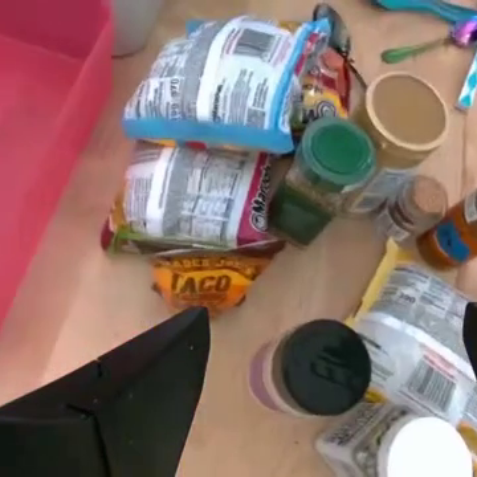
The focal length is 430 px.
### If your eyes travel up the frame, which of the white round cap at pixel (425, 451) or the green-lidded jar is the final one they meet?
the green-lidded jar

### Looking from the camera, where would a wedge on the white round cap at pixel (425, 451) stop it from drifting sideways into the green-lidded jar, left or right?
left

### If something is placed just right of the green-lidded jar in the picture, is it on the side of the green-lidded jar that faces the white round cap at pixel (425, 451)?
yes

